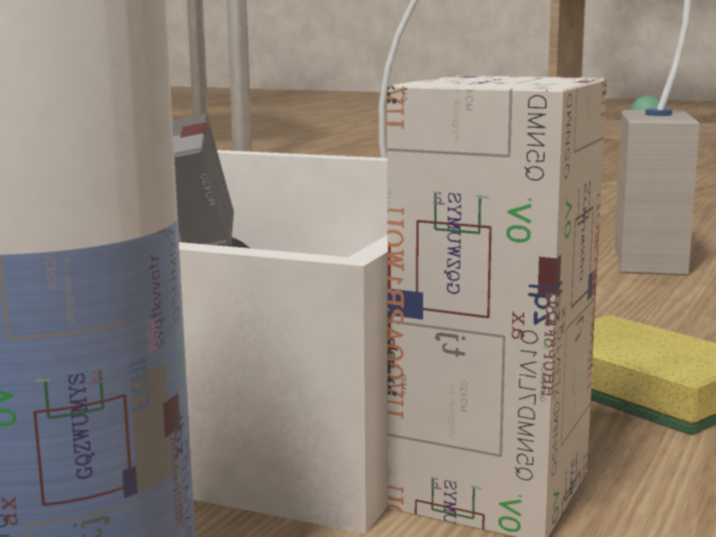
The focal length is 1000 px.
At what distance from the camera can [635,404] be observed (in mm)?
557

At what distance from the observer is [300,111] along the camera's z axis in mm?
2389

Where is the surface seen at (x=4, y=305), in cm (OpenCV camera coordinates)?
(-9.9, 1.0, 28.0)

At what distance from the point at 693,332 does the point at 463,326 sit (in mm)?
345

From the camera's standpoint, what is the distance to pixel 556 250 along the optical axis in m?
0.392

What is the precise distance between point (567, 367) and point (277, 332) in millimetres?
126

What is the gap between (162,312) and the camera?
0.310 metres

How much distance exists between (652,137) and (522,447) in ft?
1.596

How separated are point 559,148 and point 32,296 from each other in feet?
0.671

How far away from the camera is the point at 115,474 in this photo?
303mm

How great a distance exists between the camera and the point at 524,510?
42.4 centimetres

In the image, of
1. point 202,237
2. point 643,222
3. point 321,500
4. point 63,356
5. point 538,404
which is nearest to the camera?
point 63,356

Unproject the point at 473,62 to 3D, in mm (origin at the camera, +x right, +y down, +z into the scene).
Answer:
(326, -586, 2827)

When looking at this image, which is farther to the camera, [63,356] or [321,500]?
[321,500]

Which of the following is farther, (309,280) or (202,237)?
(202,237)

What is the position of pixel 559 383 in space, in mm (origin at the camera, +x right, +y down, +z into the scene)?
(85, 48, 419)

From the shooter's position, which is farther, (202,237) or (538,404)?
(202,237)

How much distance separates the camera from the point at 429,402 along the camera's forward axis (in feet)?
1.418

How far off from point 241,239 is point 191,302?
321mm

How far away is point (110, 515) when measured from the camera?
304 mm

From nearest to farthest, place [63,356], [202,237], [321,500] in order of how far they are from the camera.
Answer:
[63,356] < [321,500] < [202,237]

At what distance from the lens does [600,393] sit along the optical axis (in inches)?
22.64

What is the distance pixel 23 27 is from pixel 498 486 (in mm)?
271
